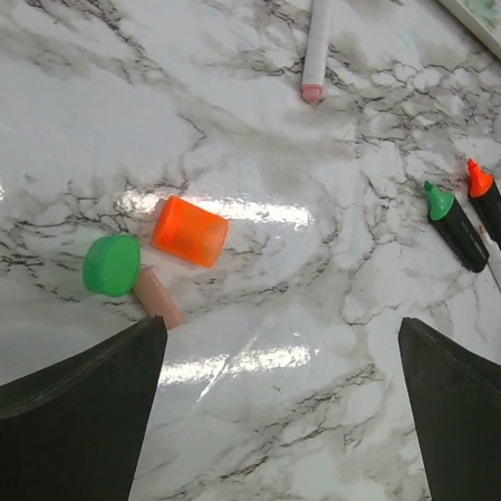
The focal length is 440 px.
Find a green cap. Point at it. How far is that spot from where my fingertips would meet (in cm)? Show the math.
Where the fingertips would meet: pixel (282, 328), depth ≈ 14.9 cm
Green cap: pixel (111, 265), depth ≈ 17.3 cm
Ahead = object depth − fingertip depth = 17.3 − 14.9 = 2.4 cm
Right of the fingertips ≈ -6.9 cm
Down from the fingertips ≈ -2.2 cm
Distance = √(ahead² + right² + down²) = √(2.4² + (-6.9)² + (-2.2)²) = 7.6 cm
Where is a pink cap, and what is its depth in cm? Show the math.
Pixel: (156, 296)
Edge pixels: (143, 307), (166, 292)
Span in pixels = √((166 − 143)² + (307 − 292)²) = 27 px
True span ≈ 1.3 cm
Distance = focal length × true span / span in pixels = 440 × 1.3 / 27 = 21.2 cm
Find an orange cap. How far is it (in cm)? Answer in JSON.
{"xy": [190, 231], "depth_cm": 20.8}
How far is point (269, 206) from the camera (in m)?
0.250
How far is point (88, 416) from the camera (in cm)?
9.7
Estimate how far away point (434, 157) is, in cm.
33.8
